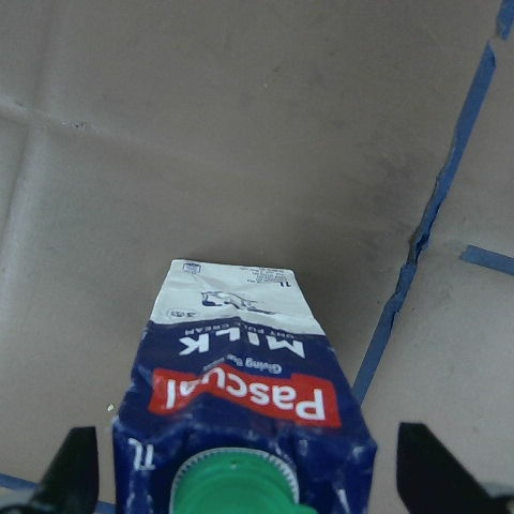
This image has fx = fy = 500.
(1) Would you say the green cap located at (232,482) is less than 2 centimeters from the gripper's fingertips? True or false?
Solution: false
